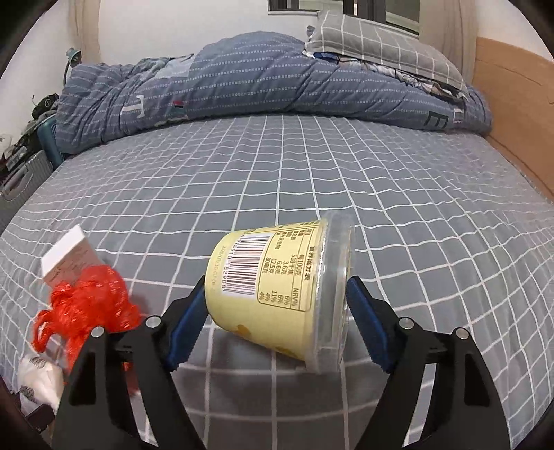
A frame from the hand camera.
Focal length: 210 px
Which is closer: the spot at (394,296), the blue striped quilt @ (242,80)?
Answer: the spot at (394,296)
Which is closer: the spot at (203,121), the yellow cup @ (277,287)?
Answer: the yellow cup @ (277,287)
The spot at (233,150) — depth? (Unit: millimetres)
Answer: 422mm
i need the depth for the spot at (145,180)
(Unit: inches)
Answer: 13.7in
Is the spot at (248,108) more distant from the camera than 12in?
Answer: yep
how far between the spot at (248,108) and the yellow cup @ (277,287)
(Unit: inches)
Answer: 25.4in
